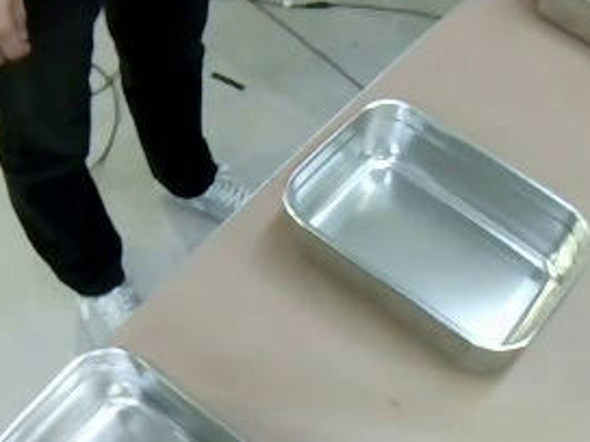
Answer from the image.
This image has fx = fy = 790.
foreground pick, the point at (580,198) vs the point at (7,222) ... point at (580,198)
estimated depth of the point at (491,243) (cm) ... 54.0
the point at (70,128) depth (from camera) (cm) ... 112.1
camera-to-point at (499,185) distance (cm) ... 52.5
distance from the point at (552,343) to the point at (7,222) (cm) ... 139.7
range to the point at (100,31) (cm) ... 195.0
